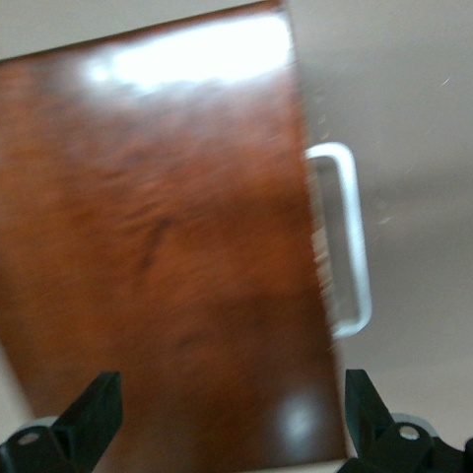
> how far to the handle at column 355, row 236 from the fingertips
Around 34.1 centimeters to the handle at column 355, row 236.
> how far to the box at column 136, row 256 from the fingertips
Around 13.4 centimeters to the box at column 136, row 256.
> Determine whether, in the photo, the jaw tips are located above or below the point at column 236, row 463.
The jaw tips appear above the point at column 236, row 463 in the photo.
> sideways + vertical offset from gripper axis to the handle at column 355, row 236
Go 13.1 centimeters to the right and 4.0 centimeters up.
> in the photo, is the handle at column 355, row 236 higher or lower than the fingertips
In the photo, the handle at column 355, row 236 appears higher than the fingertips.
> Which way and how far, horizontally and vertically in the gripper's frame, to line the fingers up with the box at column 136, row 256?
To center the box at column 136, row 256 on the tool axis, the gripper moves 7.3 centimeters to the left and 4.2 centimeters up.
